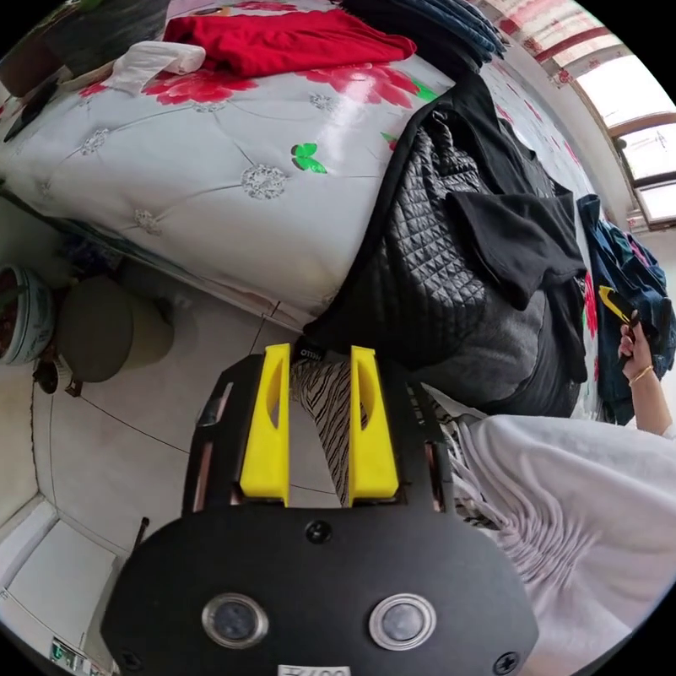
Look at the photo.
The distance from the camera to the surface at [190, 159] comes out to 13.5 cm.
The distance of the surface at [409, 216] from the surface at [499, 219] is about 12.7 cm.
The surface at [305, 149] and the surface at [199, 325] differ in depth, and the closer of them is the surface at [305, 149].
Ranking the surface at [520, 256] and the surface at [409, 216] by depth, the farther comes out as the surface at [520, 256].
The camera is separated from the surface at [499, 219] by 21.2 cm.
